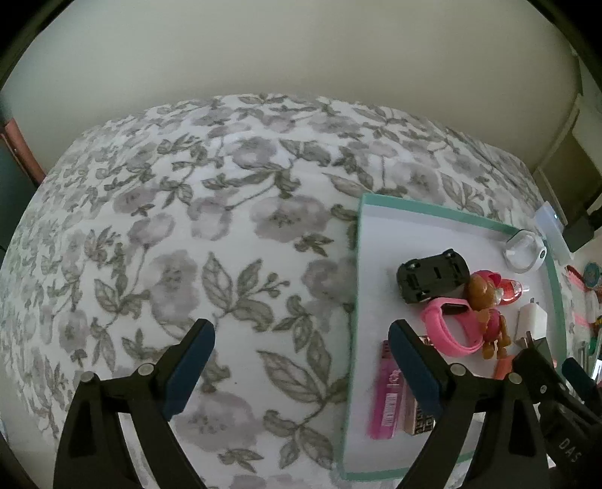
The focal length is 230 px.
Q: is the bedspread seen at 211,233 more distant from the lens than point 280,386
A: yep
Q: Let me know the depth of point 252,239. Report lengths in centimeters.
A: The depth is 21.0cm.
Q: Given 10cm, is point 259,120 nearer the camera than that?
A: nope
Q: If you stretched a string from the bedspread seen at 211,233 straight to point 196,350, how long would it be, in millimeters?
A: Around 148mm.
